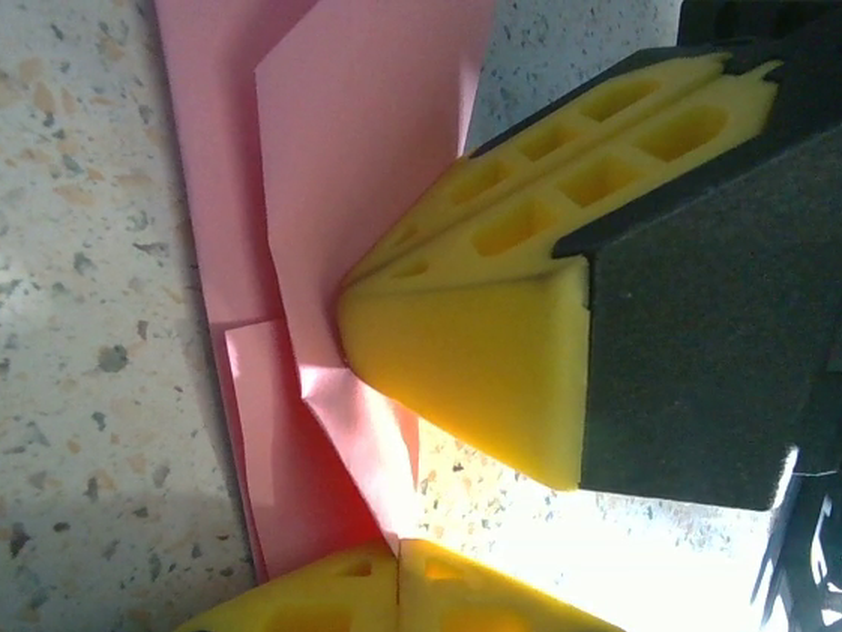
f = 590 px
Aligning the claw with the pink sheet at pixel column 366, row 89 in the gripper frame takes 5 millimetres to the left and 69 millimetres up.
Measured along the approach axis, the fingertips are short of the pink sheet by 34 millimetres.
